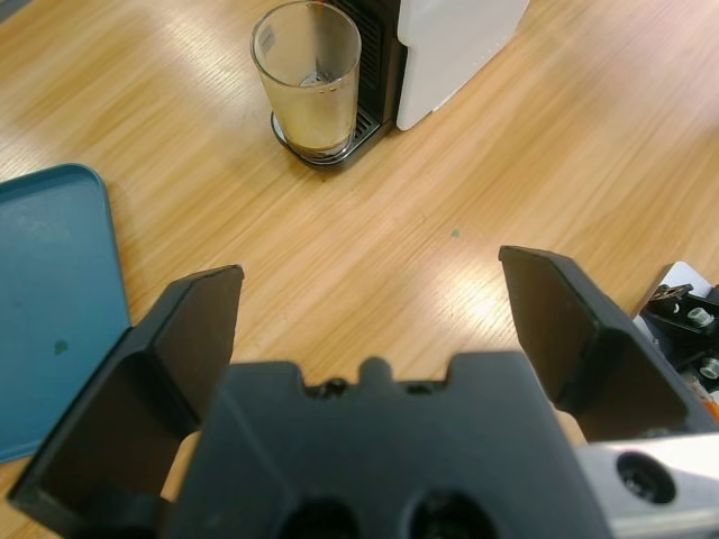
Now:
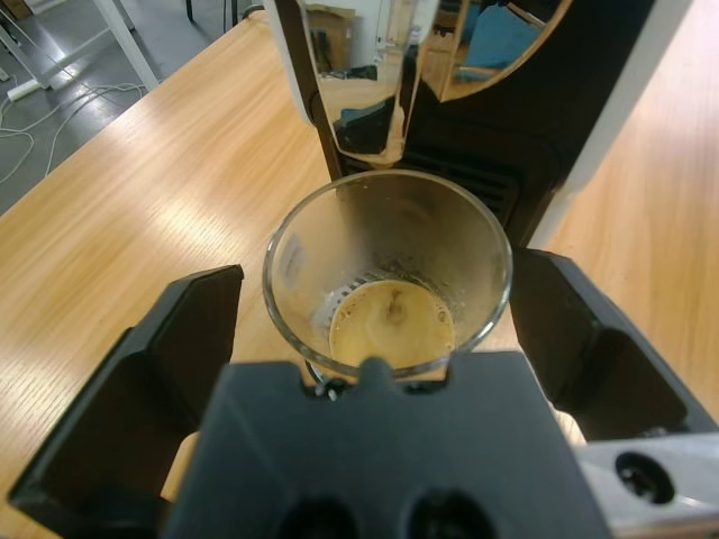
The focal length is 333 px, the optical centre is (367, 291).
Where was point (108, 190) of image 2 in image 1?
out of view
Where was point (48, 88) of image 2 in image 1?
out of view
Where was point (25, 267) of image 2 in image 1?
[94, 17]
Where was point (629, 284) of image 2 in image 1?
[475, 147]
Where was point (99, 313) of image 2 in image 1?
[146, 62]
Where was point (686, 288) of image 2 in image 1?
[507, 160]
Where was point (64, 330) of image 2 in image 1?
[121, 67]
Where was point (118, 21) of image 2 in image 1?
out of view
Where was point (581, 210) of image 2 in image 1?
[477, 96]
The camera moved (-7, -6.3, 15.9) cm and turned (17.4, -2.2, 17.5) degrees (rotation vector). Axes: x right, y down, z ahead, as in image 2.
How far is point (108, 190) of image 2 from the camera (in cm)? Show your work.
Match in image 1: out of view, so can't triangulate
Depth: about 28.8 cm
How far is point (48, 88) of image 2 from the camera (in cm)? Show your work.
Match in image 1: out of view, so can't triangulate
Depth: about 185.1 cm
